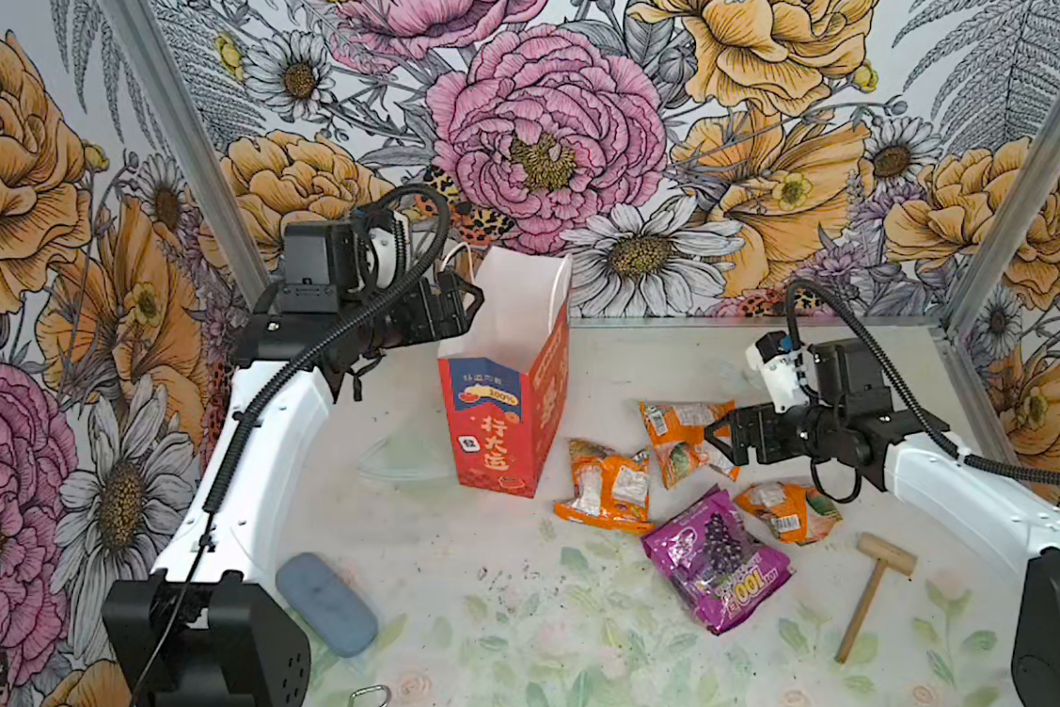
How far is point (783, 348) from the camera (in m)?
0.817
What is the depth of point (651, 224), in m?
1.125
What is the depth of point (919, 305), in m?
1.268
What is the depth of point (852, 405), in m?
0.714
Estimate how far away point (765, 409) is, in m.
0.806
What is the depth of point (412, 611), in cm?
91.0
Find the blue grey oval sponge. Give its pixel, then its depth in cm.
(350, 627), 87.9 cm
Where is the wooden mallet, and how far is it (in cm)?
(887, 554), 94.2 cm
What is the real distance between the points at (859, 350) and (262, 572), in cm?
56.4
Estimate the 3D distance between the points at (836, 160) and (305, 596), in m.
0.945
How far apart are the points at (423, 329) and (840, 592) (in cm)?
62.9
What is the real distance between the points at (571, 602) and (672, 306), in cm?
56.4
